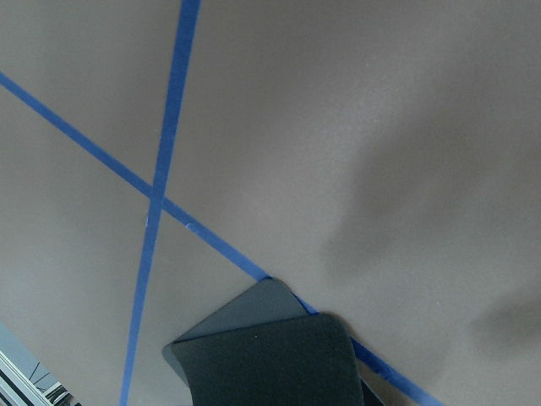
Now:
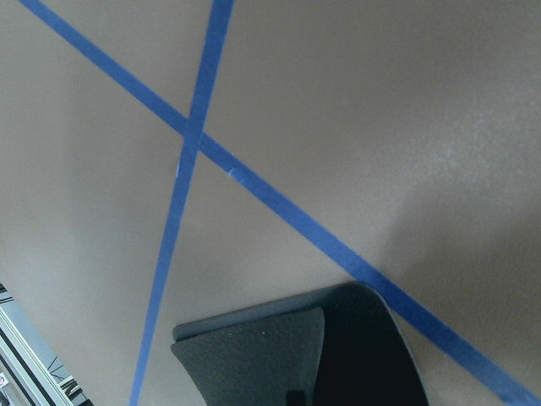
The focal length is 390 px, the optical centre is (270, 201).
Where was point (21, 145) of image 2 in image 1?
[5, 193]
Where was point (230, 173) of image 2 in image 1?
[187, 226]
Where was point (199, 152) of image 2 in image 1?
[162, 210]
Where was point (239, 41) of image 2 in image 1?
[185, 140]
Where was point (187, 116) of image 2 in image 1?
[151, 184]
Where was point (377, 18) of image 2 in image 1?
[271, 139]
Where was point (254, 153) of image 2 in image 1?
[203, 213]
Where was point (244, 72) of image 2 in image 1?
[191, 160]
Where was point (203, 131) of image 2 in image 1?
[164, 196]
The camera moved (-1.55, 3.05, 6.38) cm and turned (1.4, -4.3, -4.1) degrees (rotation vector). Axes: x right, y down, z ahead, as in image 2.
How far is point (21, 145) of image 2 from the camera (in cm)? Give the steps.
In image 1: (5, 193)
Lens distortion: small
Without the rotation = (5, 193) rotated by (-1.4, 4.3, 4.1) degrees = (47, 186)
Parallax in y = 186 - 145 = 41 px
Pixels from centre = 186 - 201 = -15 px
Depth = (focal length · move down - pixels from centre · move ahead) / parallax = (390 · 3.05 - (-15) · 6.38) / 41 = (1189.5 - (-95.7)) / 41 = 1285.2 / 41 = 31.3 cm
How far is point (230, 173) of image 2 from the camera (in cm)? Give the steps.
In image 1: (187, 226)
Lens distortion: small
Without the rotation = (187, 226) rotated by (-1.4, 4.3, 4.1) degrees = (215, 230)
Parallax in y = 230 - 173 = 57 px
Pixels from centre = 230 - 201 = 29 px
Depth = (focal length · move down - pixels from centre · move ahead) / parallax = (390 · 3.05 - 29 · 6.38) / 57 = (1189.5 - 185.02) / 57 = 1004.48 / 57 = 17.6 cm
